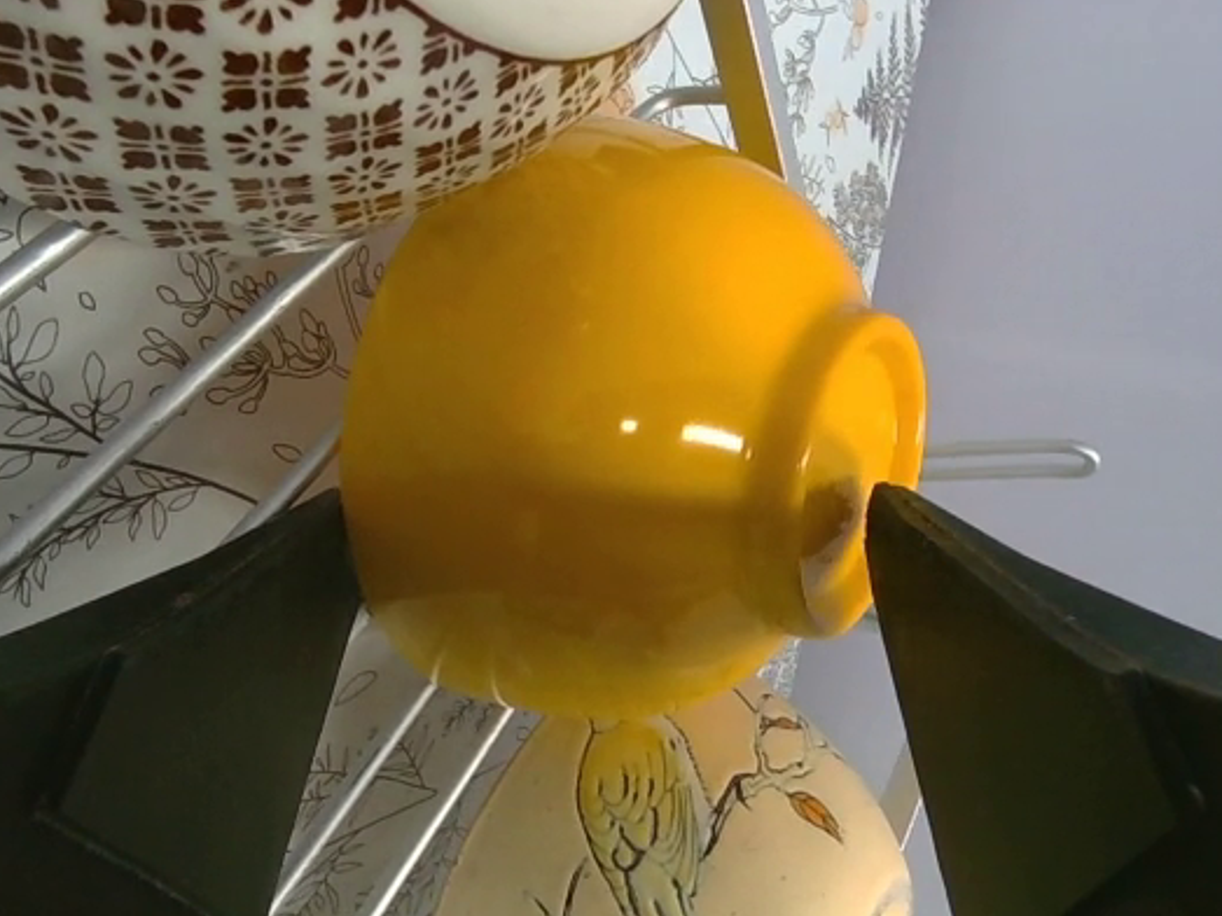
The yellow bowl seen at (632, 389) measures 7.8 cm across.
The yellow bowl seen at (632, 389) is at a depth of 11.8 cm.
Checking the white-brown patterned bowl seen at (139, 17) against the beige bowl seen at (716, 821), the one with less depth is the white-brown patterned bowl.
